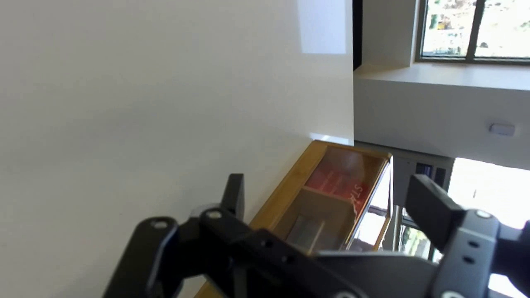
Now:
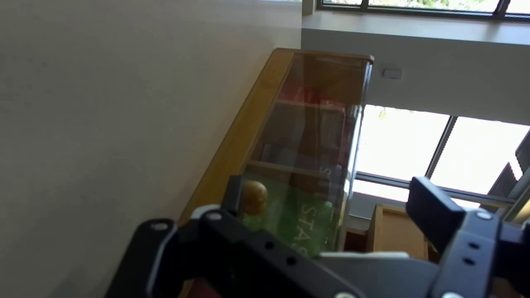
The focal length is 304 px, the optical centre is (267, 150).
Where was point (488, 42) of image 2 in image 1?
out of view
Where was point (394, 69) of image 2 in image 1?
[505, 125]
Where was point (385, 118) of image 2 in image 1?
[496, 178]
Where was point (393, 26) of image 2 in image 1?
[504, 79]
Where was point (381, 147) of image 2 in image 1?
[490, 210]
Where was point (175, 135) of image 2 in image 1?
hidden
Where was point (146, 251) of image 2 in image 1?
on the gripper
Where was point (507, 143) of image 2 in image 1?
out of view
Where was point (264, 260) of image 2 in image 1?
on the gripper
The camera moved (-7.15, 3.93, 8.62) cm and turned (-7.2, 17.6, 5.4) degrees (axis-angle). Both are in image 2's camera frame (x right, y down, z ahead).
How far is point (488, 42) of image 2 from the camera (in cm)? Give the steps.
Same point in image 1: out of view, so can't triangulate
Estimated depth ≈ 179.0 cm
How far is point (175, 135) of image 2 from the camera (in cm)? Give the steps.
Same point in image 1: hidden, so can't triangulate
Estimated depth ≈ 15.5 cm
